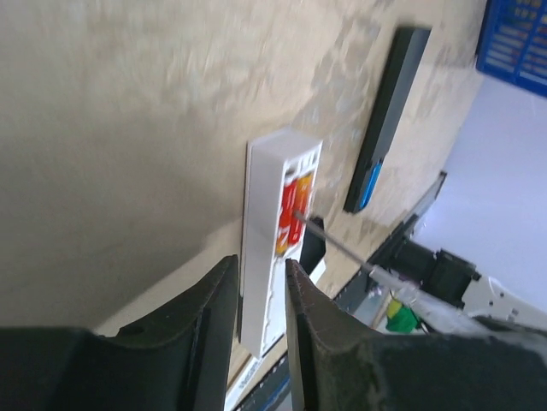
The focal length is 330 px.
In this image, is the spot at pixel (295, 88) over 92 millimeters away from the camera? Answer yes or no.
Yes

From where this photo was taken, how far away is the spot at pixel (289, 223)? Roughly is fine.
It's 163 millimeters away.

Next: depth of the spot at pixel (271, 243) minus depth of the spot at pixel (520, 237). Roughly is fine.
Approximately -569 millimeters.

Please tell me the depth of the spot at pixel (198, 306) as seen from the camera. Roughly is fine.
Close to 87 millimeters.

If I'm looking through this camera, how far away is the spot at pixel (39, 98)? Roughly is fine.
About 76 millimeters.

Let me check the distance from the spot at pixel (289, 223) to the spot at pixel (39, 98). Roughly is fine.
roughly 110 millimeters

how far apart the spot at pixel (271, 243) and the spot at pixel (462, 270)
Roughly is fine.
Best guess: 453 millimeters.

